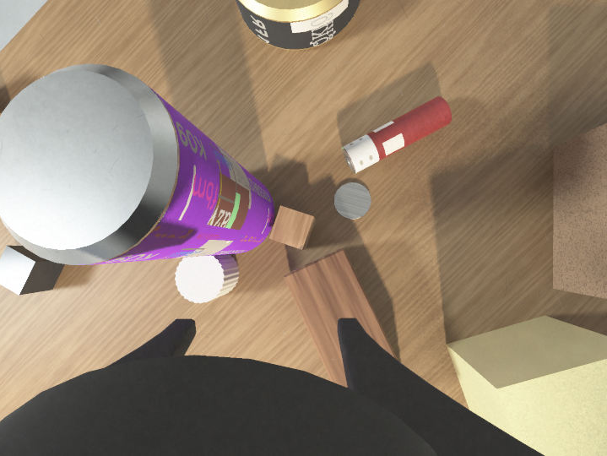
I need to know if the coin at pixel x=352, y=200 is closer than 10 centimetres to the camera. Return a boolean. Answer: false
I need to know if the block at pixel x=292, y=228 is closer than 34 centimetres to the camera. Return a boolean. Answer: true
I need to know if the can at pixel x=119, y=175 is closer than 4 centimetres to the camera. Return a boolean. Answer: false
I need to know if the battery at pixel x=398, y=134 is closer than 30 centimetres to the camera. Return a boolean. Answer: true
